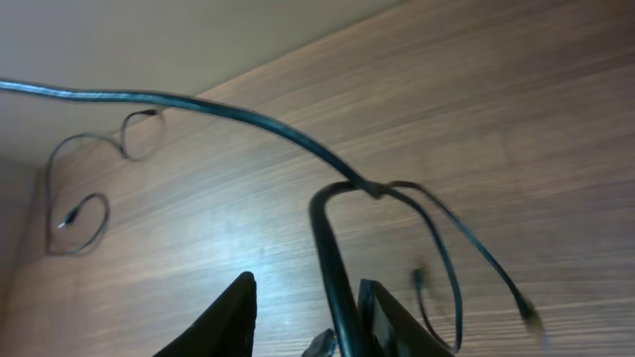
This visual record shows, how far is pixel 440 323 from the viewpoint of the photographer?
0.389 m

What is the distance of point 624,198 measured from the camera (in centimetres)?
35.4

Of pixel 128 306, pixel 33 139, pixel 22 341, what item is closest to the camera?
pixel 128 306

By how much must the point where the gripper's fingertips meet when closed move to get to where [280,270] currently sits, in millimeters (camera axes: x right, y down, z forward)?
(-52, 109, 404)

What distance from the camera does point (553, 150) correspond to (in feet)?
1.305

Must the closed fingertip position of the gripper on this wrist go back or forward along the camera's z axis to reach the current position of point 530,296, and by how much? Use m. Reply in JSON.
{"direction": "forward", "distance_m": 0.266}

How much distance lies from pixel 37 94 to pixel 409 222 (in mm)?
747

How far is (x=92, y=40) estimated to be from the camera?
0.561 meters

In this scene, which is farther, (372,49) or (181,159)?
(181,159)

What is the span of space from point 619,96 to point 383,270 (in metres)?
0.359

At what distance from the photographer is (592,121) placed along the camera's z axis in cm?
39.0

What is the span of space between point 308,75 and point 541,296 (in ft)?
1.594

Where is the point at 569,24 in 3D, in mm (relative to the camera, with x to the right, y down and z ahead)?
(350, -211, 438)

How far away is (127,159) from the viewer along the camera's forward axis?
0.753m

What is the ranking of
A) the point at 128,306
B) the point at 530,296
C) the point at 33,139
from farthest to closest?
1. the point at 33,139
2. the point at 128,306
3. the point at 530,296

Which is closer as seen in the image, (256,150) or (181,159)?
(256,150)

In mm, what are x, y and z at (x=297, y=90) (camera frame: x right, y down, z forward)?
(-32, -162, 602)

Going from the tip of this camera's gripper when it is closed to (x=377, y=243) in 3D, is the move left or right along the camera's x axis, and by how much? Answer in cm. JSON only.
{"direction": "right", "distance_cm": 8.9}

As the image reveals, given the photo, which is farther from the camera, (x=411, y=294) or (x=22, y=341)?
(x=22, y=341)

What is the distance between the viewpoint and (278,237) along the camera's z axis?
1.704ft

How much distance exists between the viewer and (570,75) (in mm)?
417

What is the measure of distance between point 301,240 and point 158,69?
1.488ft

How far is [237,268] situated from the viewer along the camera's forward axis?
1.744 ft

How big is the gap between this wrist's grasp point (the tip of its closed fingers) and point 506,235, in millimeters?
378

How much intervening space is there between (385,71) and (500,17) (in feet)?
0.604

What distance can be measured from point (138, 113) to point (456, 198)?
710 mm

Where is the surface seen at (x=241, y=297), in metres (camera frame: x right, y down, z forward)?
(-0.018, 0.029, 0.078)
